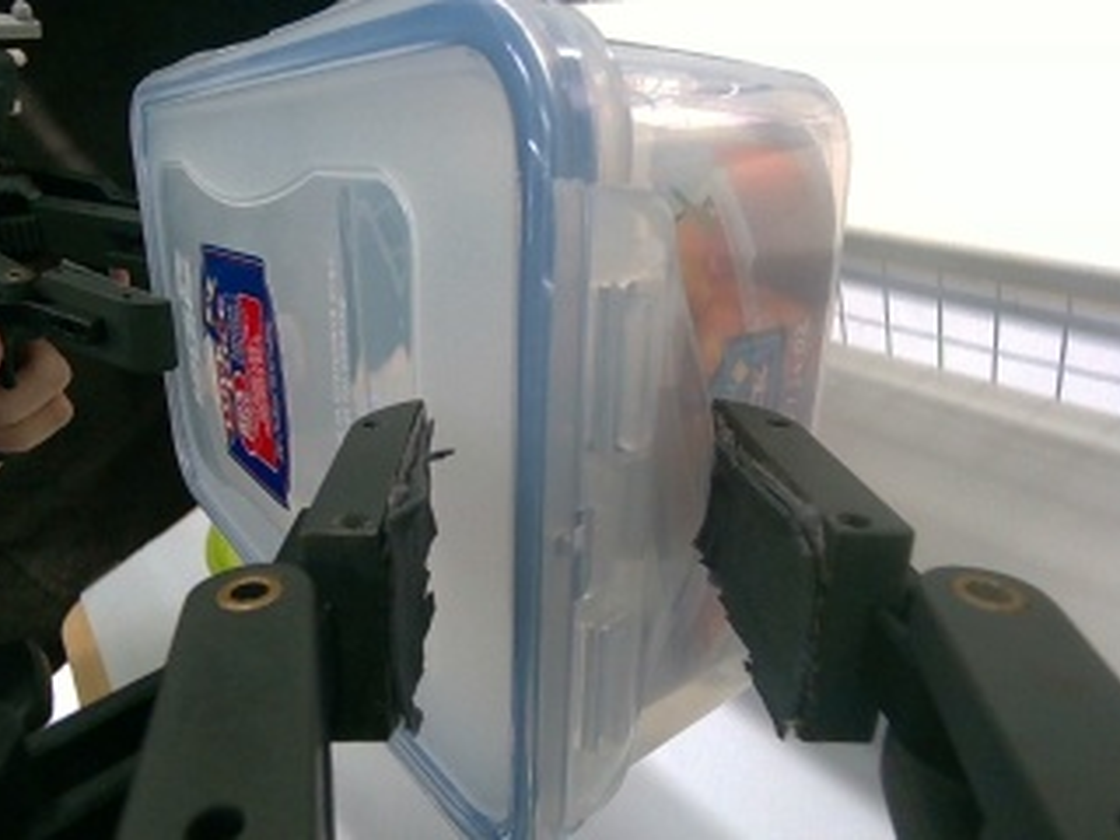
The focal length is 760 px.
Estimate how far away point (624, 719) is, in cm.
11.4
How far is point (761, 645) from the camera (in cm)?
8.5
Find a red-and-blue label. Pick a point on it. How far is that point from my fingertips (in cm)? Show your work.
Where the fingertips would meet: pixel (562, 463), depth ≈ 11.2 cm
Red-and-blue label: pixel (239, 295), depth ≈ 20.2 cm
Forward = object depth − fingertip depth = 20.2 − 11.2 = 9.0 cm
Right of the fingertips ≈ -7.9 cm
Down from the fingertips ≈ -3.9 cm
Total distance = √(forward² + right² + down²) = √(9.0² + (-7.9)² + (-3.9)²) = 12.6 cm
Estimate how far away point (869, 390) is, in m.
0.375
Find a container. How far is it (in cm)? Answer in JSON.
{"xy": [495, 215], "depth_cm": 9.2}
